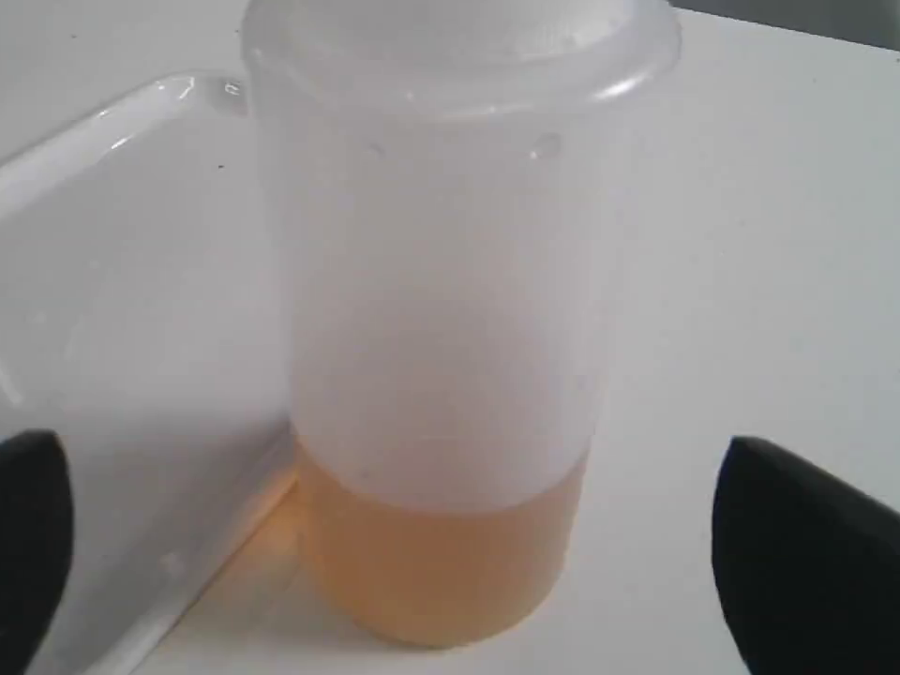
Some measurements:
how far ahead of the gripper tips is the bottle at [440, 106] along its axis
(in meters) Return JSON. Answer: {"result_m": 0.015}
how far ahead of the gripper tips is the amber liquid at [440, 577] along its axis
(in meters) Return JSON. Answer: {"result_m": 0.052}
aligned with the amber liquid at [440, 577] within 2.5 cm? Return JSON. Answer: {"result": false}
